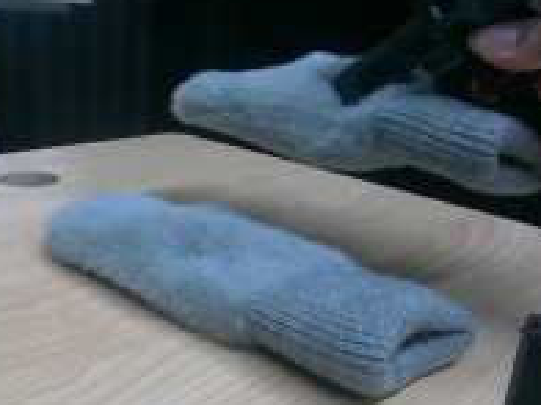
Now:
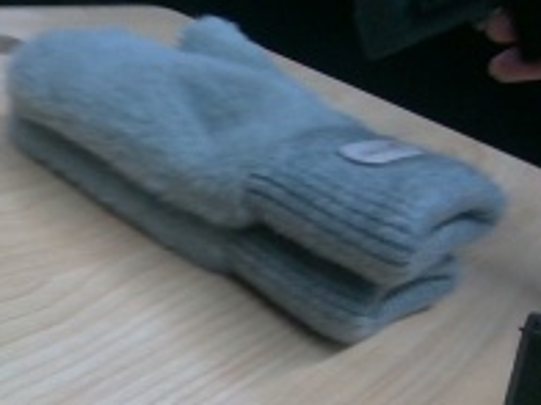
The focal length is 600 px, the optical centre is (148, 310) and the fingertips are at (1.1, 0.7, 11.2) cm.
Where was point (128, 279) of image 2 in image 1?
[161, 363]
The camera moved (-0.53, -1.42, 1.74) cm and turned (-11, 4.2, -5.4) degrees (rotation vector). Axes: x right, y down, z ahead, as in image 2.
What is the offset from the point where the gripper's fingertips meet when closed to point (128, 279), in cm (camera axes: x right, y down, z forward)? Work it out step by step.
In image 1: (161, 363)
Lens distortion: small
Corrected for the turn = (161, 363) rotated by (11, -4.2, 5.4) degrees = (117, 246)
Parallax in y = 246 - 279 = -33 px
Pixels from centre = 246 - 310 = -64 px
Depth = (focal length · move down - pixels from centre · move ahead) / parallax = (600 · (-1.42) - (-64) · 1.74) / (-33) = (-852 - (-111.36)) / (-33) = -740.64 / (-33) = 22.4 cm
Right of the camera = (x - centre x) · depth / focal length = (128 - 148) · 22.4 / 600 = -0.7 cm
Down from the camera = (y - centre y) · depth / focal length = (279 - 310) · 22.4 / 600 = -1.2 cm
Offset = (right, down, depth) - fingertips = (-0.7, -1.2, 22.4) - (1.1, 0.7, 11.2) = (-1.8, -1.9, 11.2) cm
Would closing now pinch that exact spot? no
